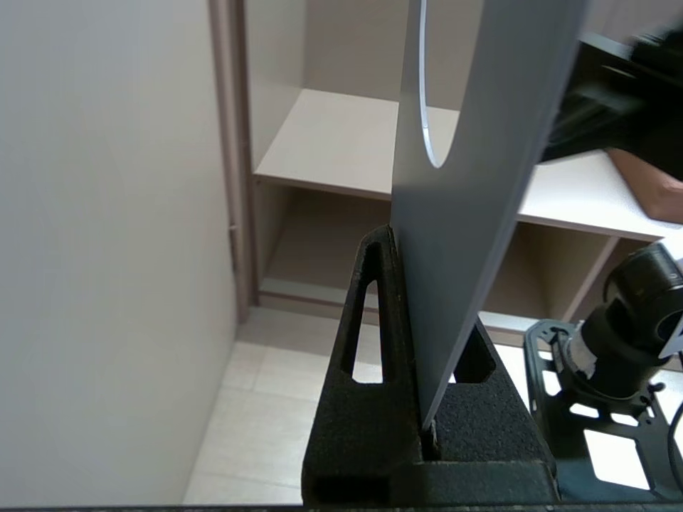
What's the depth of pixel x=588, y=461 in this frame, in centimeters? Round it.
That's 43cm.
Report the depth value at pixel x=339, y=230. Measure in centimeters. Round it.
About 138cm from the camera.
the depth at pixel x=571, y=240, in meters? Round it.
1.11m.
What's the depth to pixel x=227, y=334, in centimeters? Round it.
106cm or so.
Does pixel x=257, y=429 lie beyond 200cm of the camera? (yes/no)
no
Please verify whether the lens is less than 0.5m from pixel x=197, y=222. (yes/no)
no
